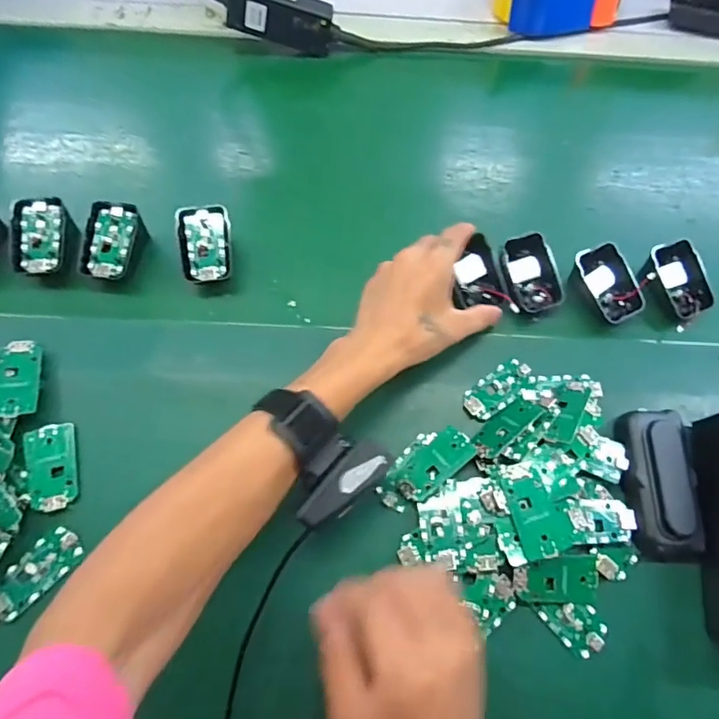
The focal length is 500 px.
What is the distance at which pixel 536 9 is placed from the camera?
584mm

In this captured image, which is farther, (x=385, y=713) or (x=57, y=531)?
(x=57, y=531)

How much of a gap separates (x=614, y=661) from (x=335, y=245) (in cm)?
54.0

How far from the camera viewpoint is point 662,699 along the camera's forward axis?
329mm

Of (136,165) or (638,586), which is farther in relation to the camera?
(136,165)

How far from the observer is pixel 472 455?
37.8 centimetres

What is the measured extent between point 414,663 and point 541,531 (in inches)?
5.22

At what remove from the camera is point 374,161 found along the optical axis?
670 mm

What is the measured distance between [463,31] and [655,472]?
56.6 cm

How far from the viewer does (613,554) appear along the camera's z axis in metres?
0.358

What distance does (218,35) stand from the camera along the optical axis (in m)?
0.629

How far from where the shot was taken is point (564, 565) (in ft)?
1.150

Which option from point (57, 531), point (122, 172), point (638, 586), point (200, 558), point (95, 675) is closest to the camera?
point (95, 675)

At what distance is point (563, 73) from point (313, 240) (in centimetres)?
40.5

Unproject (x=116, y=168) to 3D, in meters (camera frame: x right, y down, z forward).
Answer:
(-0.245, -0.199, 0.547)

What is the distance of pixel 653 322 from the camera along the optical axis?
16.97 inches

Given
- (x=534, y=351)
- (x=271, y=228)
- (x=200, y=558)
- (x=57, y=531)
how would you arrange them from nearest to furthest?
(x=200, y=558) < (x=57, y=531) < (x=534, y=351) < (x=271, y=228)

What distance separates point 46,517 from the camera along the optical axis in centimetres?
39.6

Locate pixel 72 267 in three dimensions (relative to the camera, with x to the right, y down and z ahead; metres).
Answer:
(-0.250, -0.084, 0.480)

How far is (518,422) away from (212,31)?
0.594 meters

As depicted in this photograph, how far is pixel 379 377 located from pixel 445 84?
0.491 metres

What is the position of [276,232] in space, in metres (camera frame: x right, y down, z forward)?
(-0.101, -0.166, 0.659)

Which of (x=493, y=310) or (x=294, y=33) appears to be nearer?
(x=493, y=310)
